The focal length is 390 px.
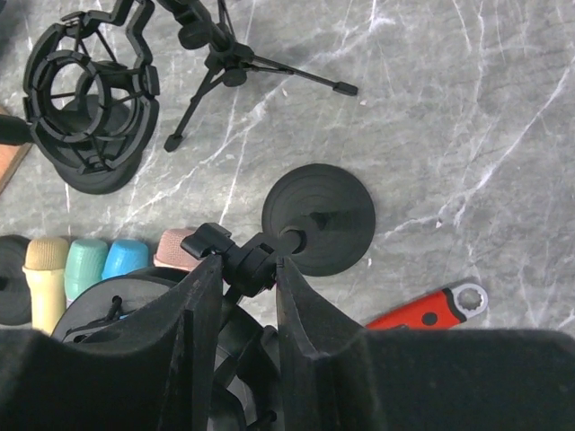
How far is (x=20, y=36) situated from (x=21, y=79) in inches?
1.96

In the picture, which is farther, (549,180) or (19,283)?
(19,283)

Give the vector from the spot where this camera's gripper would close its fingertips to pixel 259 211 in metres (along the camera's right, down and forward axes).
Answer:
(-0.014, -0.022, 0.250)

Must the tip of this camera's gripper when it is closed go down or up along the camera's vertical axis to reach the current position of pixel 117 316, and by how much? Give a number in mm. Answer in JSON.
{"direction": "down", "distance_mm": 20}

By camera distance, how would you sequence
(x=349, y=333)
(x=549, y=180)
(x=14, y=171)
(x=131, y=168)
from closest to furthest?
(x=349, y=333), (x=549, y=180), (x=131, y=168), (x=14, y=171)

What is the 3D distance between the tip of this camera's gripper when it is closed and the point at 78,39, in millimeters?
174

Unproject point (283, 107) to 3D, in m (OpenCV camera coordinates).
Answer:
(-0.005, -0.108, 0.389)

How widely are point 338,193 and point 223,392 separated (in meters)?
0.264

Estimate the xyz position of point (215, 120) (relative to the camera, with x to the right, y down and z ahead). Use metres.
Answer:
(-0.076, -0.098, 0.401)

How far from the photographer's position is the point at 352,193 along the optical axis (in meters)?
0.371

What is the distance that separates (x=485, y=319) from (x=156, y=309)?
36.1 centimetres

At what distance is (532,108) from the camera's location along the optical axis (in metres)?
0.354

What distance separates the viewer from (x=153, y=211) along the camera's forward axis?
1.372 ft

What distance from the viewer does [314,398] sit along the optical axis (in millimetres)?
53

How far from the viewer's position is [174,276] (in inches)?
5.92

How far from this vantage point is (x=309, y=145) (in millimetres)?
387

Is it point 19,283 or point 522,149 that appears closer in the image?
point 522,149

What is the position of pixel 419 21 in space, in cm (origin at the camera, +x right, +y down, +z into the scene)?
(12.0, -17.9, 36.4)

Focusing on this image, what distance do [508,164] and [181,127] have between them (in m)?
0.309

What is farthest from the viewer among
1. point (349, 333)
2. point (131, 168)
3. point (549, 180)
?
point (131, 168)

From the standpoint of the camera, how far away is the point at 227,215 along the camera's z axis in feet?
1.329

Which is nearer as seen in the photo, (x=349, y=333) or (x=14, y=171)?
(x=349, y=333)

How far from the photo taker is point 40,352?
35 mm

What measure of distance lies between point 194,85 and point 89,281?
9.17 inches

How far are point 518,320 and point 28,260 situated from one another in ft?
1.614

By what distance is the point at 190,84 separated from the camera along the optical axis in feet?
1.320

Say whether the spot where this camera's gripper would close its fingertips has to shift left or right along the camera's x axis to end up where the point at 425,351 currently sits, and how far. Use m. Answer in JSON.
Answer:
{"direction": "right", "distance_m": 0.027}
